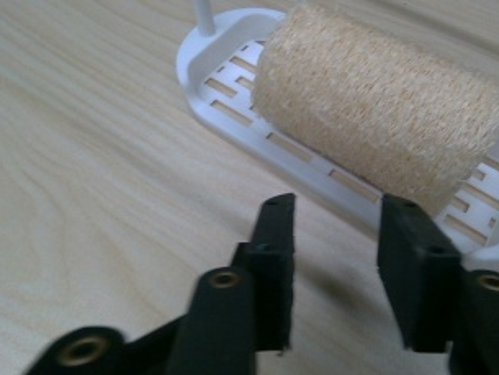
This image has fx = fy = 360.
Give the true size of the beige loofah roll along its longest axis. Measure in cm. Somewhere around 7.7 centimetres.
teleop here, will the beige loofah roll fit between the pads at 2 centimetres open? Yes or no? No
